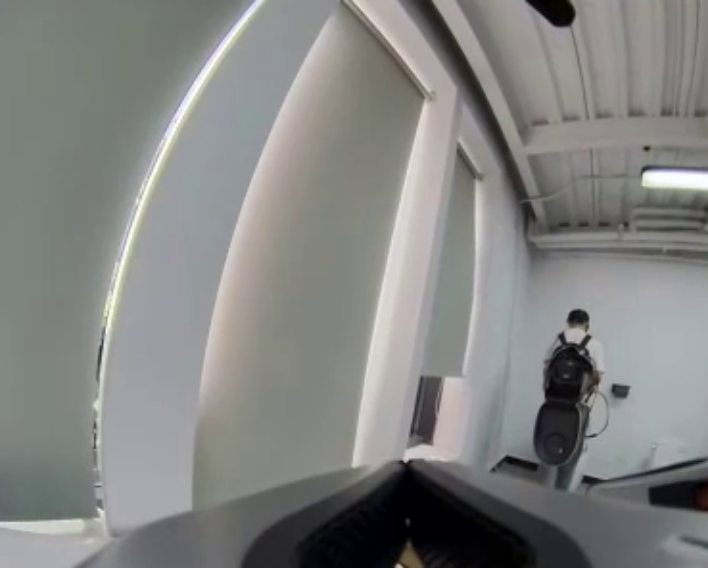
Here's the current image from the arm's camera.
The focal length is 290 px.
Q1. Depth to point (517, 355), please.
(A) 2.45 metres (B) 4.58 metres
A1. A

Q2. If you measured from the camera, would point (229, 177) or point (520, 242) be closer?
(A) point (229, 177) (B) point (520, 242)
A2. A

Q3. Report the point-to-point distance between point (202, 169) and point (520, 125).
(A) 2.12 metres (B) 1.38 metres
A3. A

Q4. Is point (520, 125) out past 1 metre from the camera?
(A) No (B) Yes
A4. B

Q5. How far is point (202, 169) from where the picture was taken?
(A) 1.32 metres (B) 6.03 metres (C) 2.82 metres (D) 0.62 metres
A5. D

